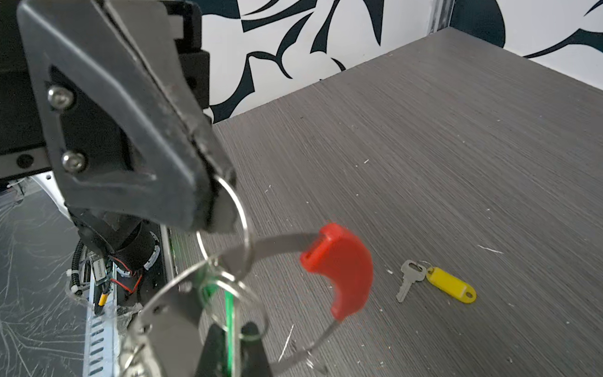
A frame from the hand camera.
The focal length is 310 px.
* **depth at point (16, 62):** 0.078 m.
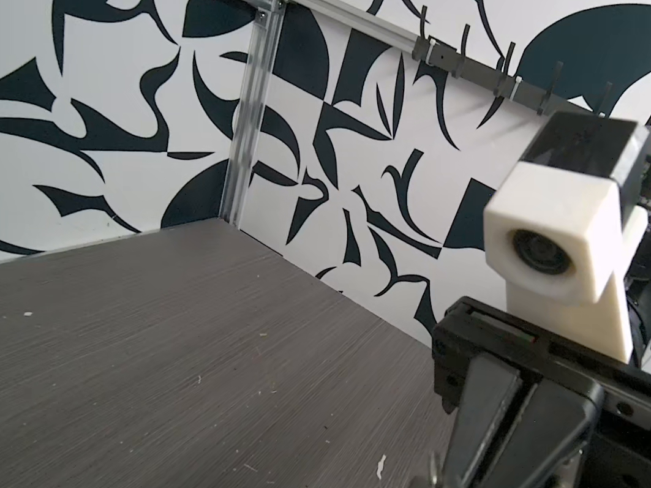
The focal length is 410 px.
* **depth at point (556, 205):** 0.100 m.
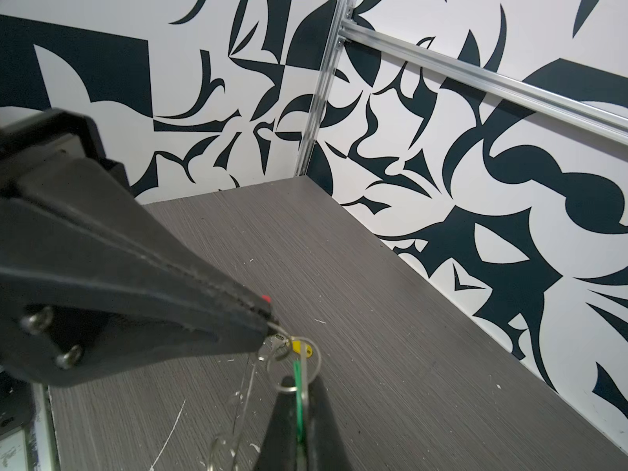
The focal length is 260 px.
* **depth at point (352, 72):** 0.746 m.
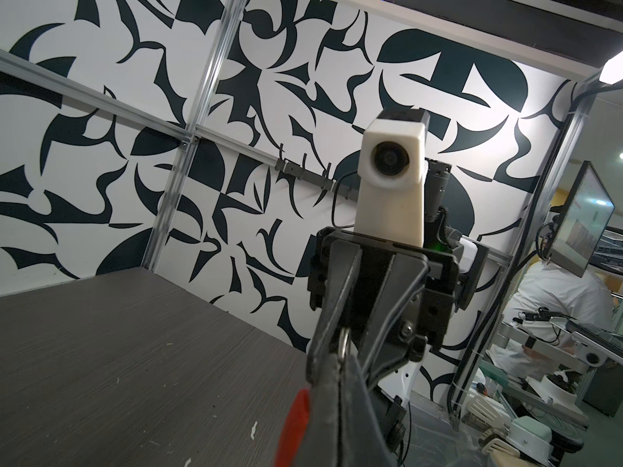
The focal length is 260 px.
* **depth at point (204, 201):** 0.895 m.
